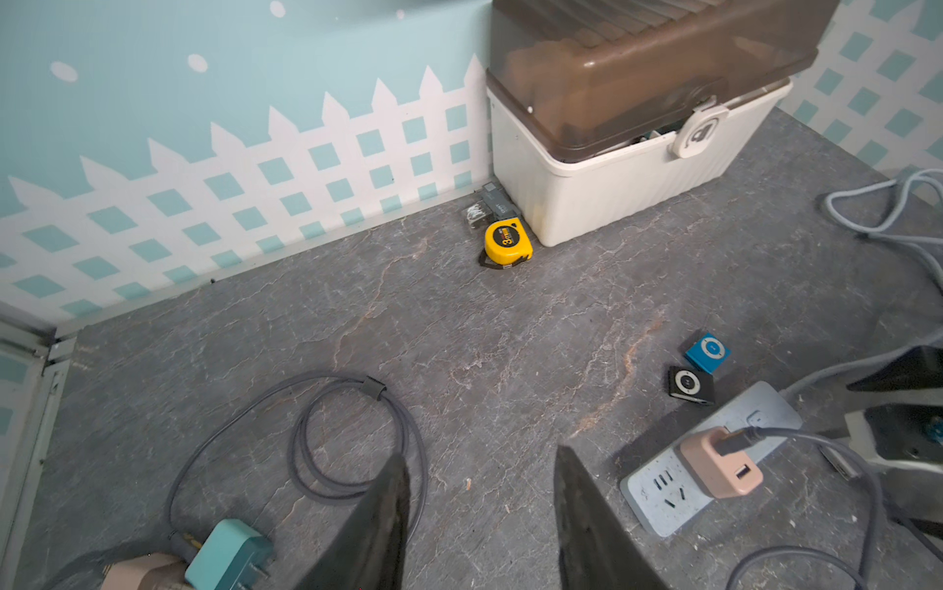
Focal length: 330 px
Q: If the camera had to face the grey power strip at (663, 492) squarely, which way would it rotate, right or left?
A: right
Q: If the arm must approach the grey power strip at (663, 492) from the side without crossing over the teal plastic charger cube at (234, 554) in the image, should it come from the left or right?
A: right
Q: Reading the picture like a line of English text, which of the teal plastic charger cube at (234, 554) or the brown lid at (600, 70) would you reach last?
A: the brown lid
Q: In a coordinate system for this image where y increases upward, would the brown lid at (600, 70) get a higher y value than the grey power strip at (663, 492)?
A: yes
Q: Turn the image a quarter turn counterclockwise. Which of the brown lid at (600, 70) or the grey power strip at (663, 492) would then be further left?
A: the brown lid
